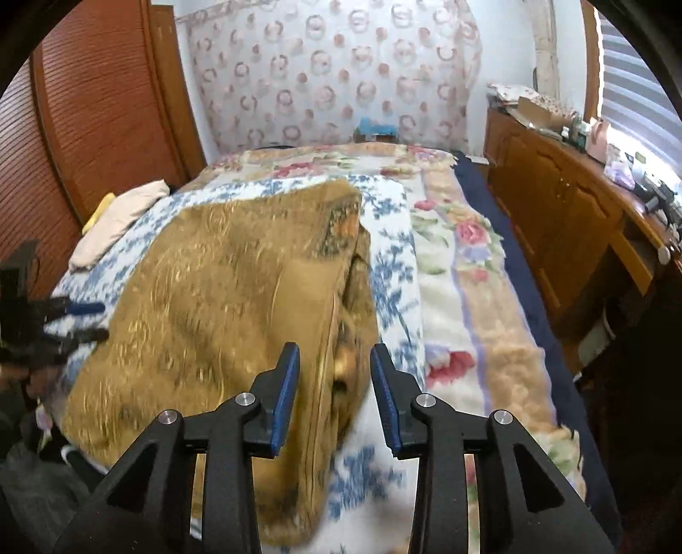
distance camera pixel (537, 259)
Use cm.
~110.2 centimetres
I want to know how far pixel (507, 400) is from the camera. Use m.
~0.358 metres
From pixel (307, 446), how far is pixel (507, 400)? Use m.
~0.426 metres
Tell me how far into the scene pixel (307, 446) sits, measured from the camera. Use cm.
~10.8 centimetres
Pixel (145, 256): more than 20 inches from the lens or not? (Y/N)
N
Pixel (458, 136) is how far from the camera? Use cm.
~165.8 centimetres
